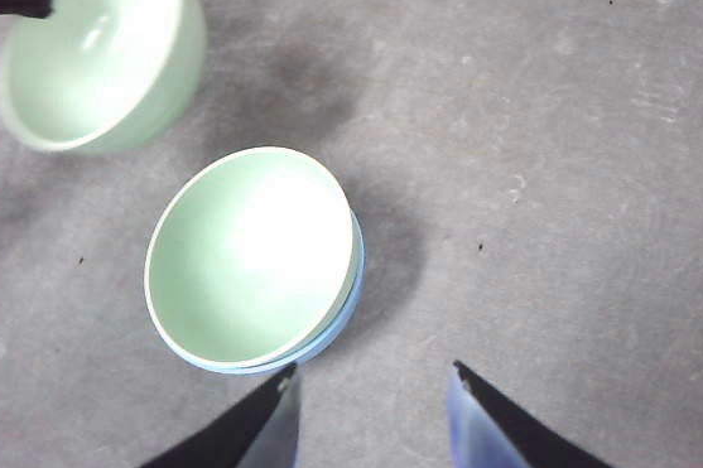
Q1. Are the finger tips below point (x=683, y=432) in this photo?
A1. No

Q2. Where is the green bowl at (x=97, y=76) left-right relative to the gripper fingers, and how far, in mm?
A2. Left by 195 mm

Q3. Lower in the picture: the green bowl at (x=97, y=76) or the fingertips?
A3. The fingertips

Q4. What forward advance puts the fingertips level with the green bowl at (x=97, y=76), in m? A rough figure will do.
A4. 0.31 m

